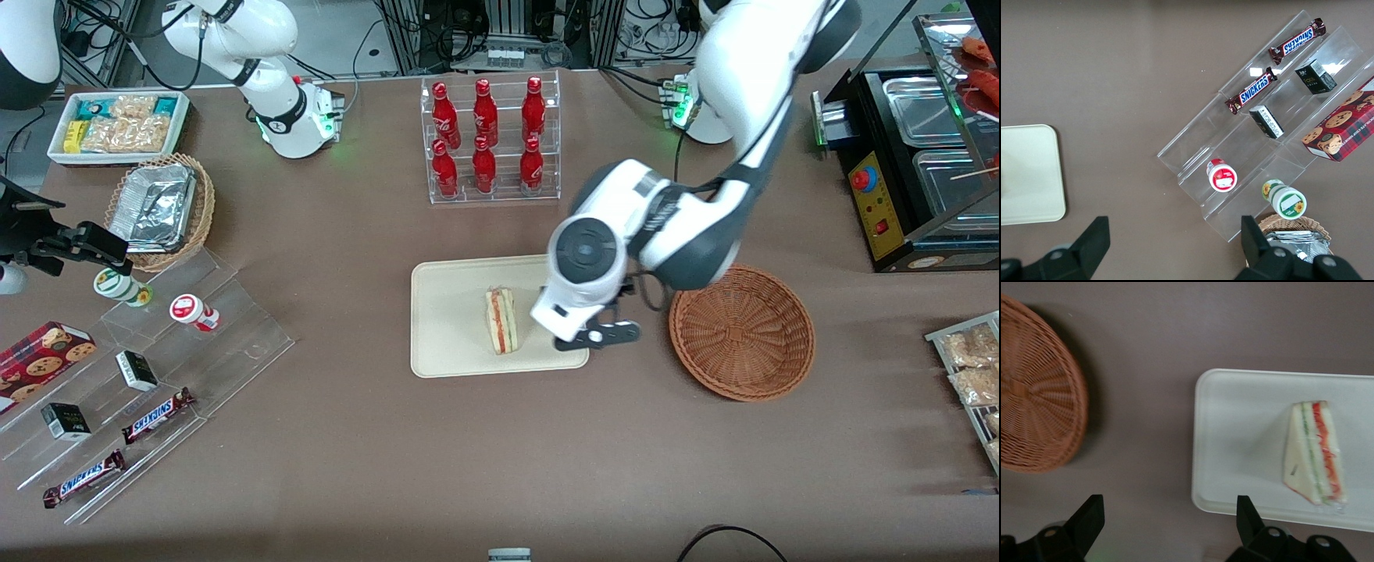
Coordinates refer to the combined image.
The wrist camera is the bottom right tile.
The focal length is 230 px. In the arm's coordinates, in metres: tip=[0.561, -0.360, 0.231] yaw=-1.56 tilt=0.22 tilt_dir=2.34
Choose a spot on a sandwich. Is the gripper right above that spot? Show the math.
Sandwich: at (1314, 453)
Where the gripper would land: (1202, 414)
Offset right in the picture ≈ 0.157 m
Offset up in the picture ≈ -0.029 m
Picture right, in the arm's axes = (cos(yaw), sin(yaw)) = (cos(-1.56), sin(-1.56)) = (0.011, -1.000)
Picture up, in the arm's axes = (-sin(yaw), cos(yaw)) = (1.000, 0.011)
Move = offset right · picture right + offset up · picture up = 0.157 · (0.011, -1.000) + (-0.029) · (1.000, 0.011) = (-0.027, -0.157) m
New position = tip + move = (0.561, -0.360) + (-0.027, -0.157) = (0.534, -0.517) m
Length of the move = √((-0.027)² + (-0.157)²) = 0.159 m
Lined up (within 0.02 m)? 0.159 ≥ 0.02, so no
